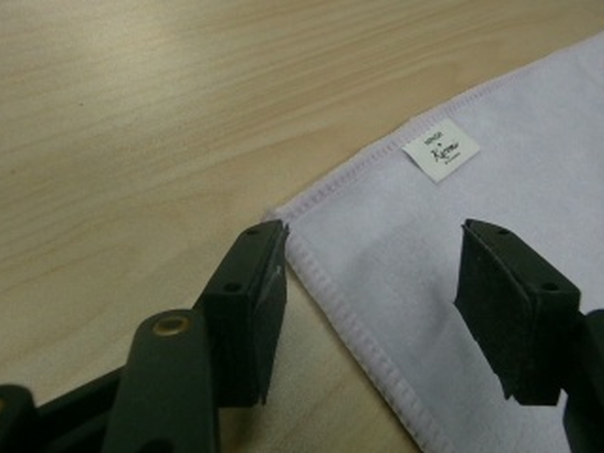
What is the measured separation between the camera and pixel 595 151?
0.563 feet

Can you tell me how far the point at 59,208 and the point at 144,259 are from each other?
0.028m

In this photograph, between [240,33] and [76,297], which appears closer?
[76,297]

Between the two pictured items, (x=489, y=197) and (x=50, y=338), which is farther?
(x=489, y=197)

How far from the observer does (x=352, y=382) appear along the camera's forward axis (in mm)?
92

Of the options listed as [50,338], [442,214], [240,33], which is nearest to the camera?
[50,338]

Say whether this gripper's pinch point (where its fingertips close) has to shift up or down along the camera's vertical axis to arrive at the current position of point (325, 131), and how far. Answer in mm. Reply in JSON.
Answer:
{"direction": "up", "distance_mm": 42}

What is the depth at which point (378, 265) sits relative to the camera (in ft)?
0.363

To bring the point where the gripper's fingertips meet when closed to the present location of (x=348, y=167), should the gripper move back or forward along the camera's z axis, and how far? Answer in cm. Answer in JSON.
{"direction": "forward", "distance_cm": 3.0}

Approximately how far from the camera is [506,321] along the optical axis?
73 millimetres

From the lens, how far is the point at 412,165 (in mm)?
144

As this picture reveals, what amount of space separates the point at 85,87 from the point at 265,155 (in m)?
0.063

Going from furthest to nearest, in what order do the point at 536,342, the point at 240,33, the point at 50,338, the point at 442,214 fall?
the point at 240,33
the point at 442,214
the point at 50,338
the point at 536,342

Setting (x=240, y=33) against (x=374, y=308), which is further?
(x=240, y=33)

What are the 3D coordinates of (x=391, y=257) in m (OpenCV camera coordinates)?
(0.025, 0.009, 0.113)

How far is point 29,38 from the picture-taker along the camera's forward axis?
0.148 metres

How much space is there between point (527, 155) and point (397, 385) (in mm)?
122

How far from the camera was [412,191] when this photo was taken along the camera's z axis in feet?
0.443

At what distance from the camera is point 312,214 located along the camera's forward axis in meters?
0.118

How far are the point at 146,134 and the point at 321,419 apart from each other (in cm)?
10.1

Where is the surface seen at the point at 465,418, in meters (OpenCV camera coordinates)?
(0.038, 0.044, 0.091)

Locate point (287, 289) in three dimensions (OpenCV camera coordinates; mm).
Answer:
(-3, 16, 102)

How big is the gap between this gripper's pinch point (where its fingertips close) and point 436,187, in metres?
0.046

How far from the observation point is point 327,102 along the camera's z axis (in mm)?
158

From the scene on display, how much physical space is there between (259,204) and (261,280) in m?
0.055

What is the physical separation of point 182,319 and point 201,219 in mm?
58

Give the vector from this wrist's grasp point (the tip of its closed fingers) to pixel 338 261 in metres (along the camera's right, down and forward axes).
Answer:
(-0.009, 0.002, -0.004)
